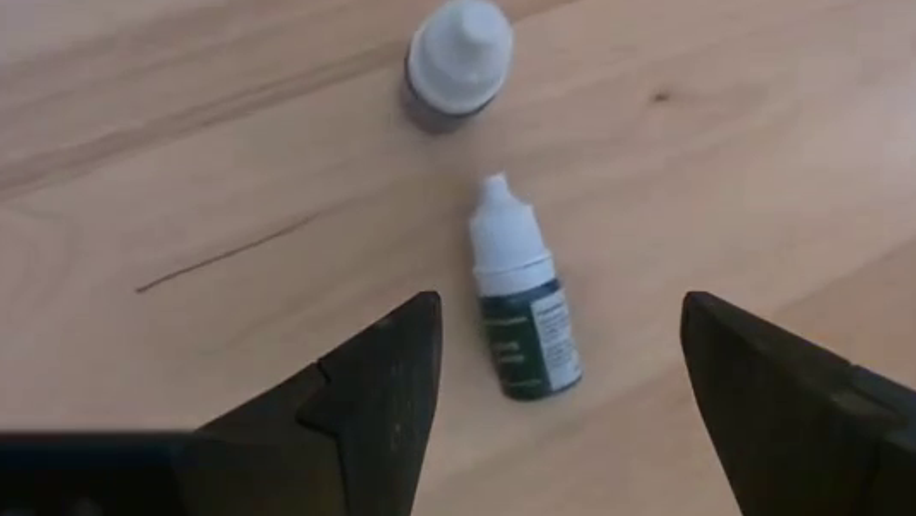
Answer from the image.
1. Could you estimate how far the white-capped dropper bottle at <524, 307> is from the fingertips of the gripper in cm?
about 0.6 cm
